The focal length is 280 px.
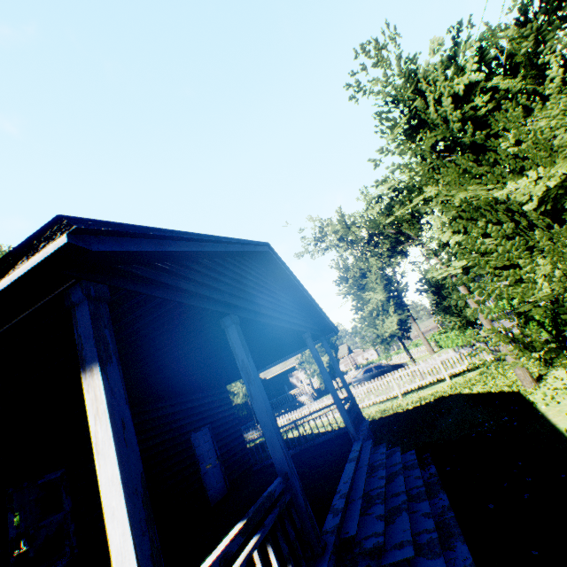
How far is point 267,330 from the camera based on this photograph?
6.78 m

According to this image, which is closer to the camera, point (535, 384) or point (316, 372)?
point (535, 384)

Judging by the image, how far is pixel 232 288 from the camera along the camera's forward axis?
5414 millimetres

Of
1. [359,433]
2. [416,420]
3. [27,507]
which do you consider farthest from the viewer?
[27,507]

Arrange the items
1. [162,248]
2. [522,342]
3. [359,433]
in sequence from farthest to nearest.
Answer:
[359,433], [522,342], [162,248]

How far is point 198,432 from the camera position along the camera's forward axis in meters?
9.91

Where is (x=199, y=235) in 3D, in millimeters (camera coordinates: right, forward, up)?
(-1076, 3643, 620)

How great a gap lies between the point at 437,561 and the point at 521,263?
387 centimetres

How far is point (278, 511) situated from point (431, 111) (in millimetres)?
5358

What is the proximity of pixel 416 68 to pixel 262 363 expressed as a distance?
10.1m

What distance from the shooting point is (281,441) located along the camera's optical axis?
410 centimetres

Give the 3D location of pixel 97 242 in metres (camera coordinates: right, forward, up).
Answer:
(-1.36, 2.07, 0.30)

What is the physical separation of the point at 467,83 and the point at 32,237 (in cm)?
481

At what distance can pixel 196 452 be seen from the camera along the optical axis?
30.7 ft

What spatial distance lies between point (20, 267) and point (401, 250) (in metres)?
46.4

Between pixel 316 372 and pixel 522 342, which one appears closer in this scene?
pixel 522 342

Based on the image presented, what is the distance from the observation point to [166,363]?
571cm

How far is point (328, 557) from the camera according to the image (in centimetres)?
346

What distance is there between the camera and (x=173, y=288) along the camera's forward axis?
3617mm

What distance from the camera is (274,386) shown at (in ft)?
117

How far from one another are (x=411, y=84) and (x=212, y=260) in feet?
13.5

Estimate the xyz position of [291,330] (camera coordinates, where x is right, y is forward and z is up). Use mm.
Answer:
(210, 7906, -1297)

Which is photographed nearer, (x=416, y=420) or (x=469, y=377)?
(x=416, y=420)
